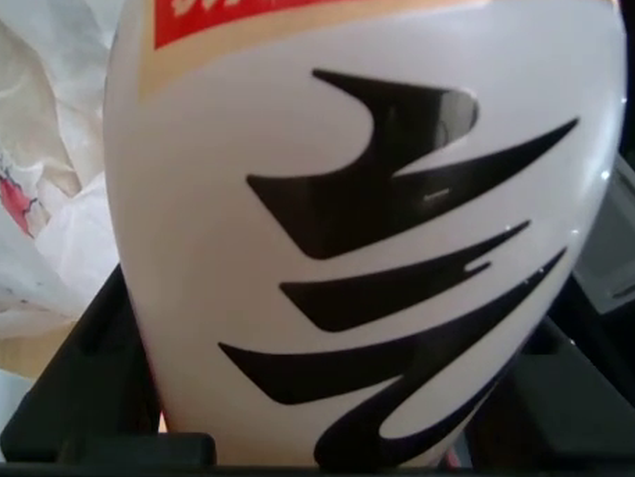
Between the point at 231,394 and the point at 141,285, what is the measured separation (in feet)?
0.073

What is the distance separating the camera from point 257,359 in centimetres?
6.6

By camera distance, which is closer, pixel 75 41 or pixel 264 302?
pixel 264 302

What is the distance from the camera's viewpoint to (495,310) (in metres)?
0.068

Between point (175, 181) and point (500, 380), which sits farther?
point (500, 380)

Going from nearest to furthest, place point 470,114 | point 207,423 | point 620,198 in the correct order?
point 470,114 < point 207,423 < point 620,198

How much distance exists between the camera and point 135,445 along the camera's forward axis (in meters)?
0.061

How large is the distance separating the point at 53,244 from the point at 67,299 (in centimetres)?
8.3

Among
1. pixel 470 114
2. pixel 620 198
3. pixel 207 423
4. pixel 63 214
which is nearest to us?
pixel 470 114

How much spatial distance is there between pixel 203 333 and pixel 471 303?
0.126 feet

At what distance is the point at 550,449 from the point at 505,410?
0.039 feet

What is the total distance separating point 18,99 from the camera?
0.327m

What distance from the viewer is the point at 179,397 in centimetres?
7.5

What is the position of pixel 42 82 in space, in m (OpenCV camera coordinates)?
(-0.228, -0.129, 0.349)

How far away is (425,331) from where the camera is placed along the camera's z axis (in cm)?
6.6

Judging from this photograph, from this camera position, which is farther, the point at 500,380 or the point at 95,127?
the point at 95,127

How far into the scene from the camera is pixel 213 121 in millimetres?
52

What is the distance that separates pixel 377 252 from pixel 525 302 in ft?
0.086

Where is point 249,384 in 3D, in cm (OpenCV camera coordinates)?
(-1.1, 2.2, 6.9)

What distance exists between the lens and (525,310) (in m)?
0.070

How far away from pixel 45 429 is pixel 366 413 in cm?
4.8

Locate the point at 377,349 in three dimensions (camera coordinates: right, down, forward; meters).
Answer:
(0.008, 0.016, 0.066)

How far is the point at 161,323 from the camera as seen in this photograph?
68 mm
